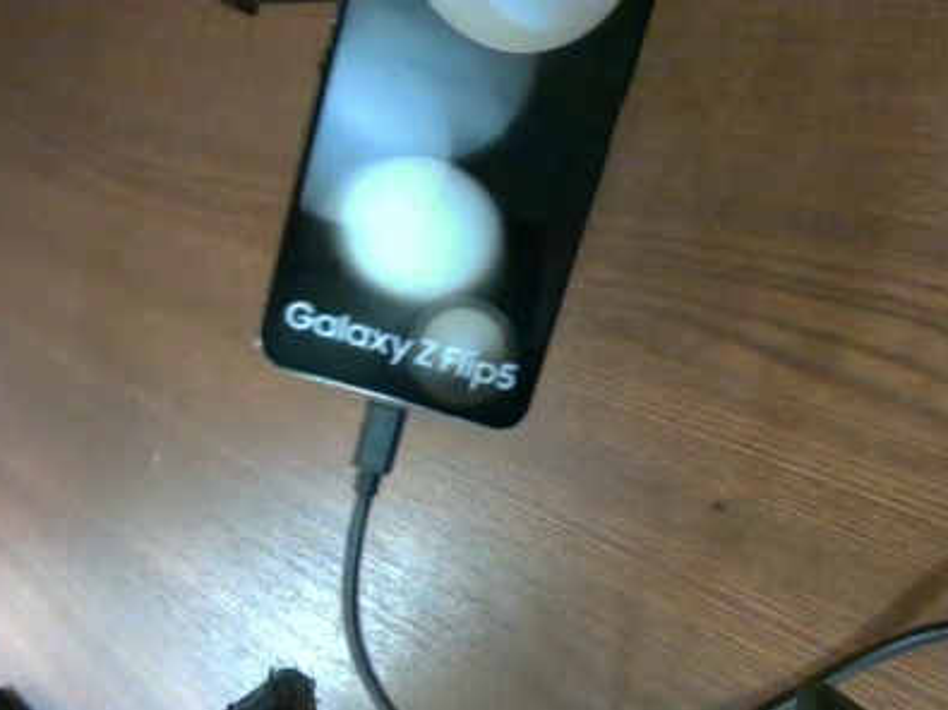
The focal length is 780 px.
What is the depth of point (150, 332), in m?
0.41
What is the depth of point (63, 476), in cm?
45.6
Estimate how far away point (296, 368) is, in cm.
19.5
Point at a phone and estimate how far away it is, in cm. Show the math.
Position in the image: (474, 85)
Endpoints: (309, 140), (586, 219)
Size in pixels = sqrt((586 - 309)^2 + (219 - 140)^2) = 288 px
Real size ≈ 7.0 cm
Depth = focal length * real size / size in pixels = 780 * 7.0 / 288 = 19.0 cm
